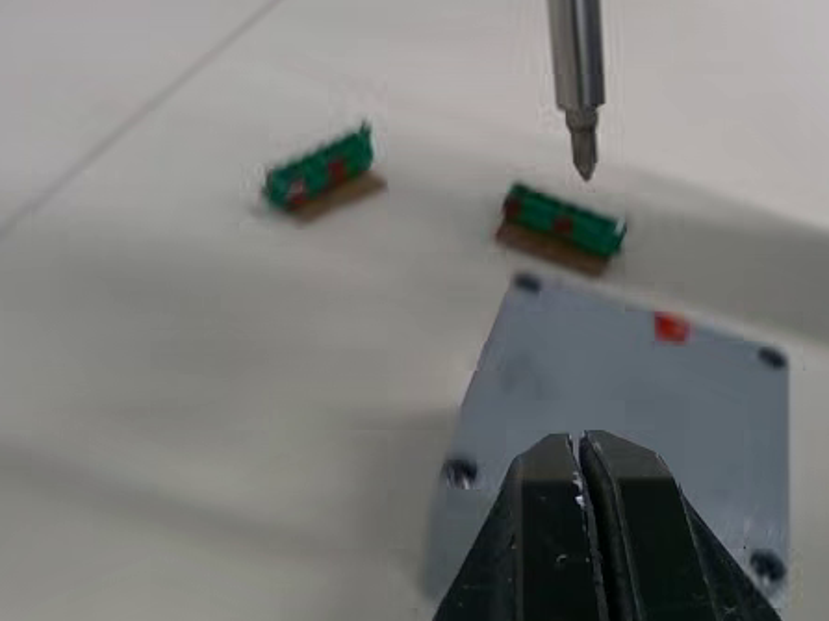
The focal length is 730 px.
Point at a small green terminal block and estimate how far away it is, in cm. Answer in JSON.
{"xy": [340, 160], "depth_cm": 26.1}
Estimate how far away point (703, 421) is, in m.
0.163
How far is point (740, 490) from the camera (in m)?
0.151
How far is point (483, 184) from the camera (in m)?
0.286
